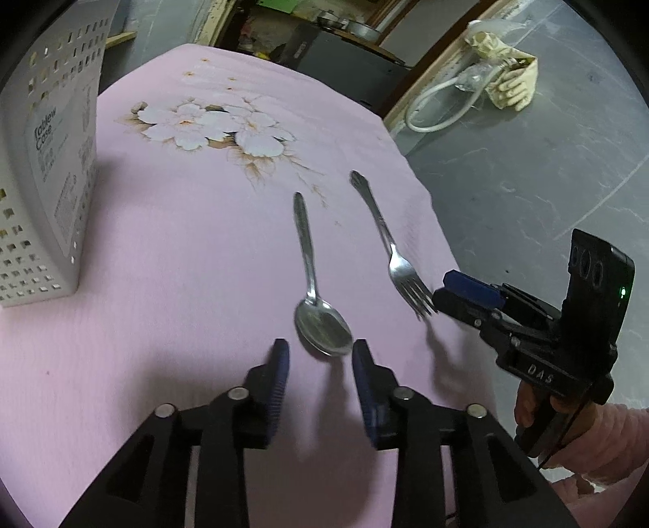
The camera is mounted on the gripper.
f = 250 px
Q: Guess how far the spoon at 314,284 is from the lens.
A) 264 mm
B) 65 mm
C) 165 mm
D) 103 mm
A: C
Q: What's the camera's distance to the fork at 389,247?
A) 1066 mm
B) 493 mm
C) 228 mm
D) 2307 mm
A: C
Q: Identify the one closer to the camera: the tablecloth at 170,252 or point 385,119.
A) point 385,119
B) the tablecloth at 170,252
A: B
